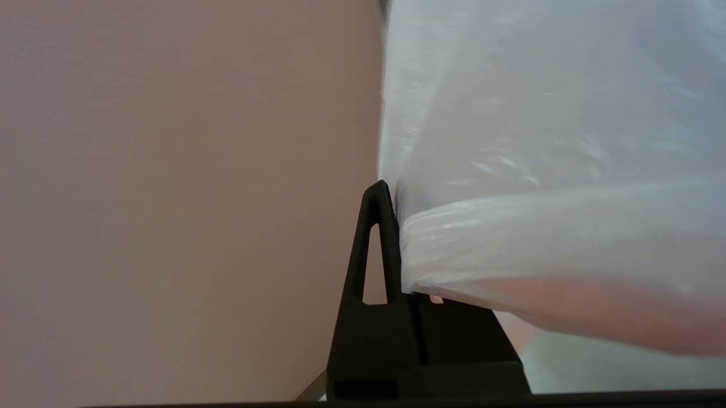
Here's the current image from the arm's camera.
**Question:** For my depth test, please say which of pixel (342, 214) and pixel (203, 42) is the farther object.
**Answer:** pixel (342, 214)

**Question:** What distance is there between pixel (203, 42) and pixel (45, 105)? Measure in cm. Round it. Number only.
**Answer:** 13

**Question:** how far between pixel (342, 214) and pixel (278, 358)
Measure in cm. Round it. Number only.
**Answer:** 18

